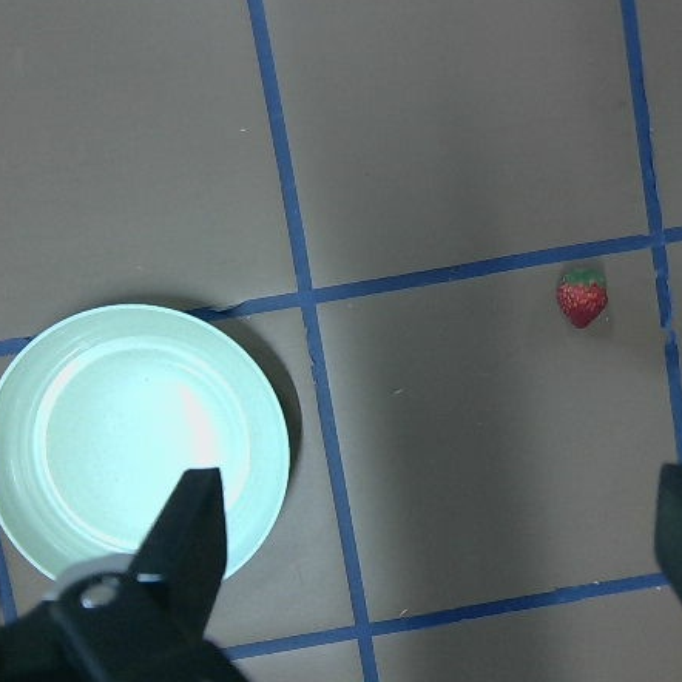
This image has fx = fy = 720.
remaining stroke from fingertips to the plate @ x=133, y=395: 29.0 cm
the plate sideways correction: 18.1 cm left
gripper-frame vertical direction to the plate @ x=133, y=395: down
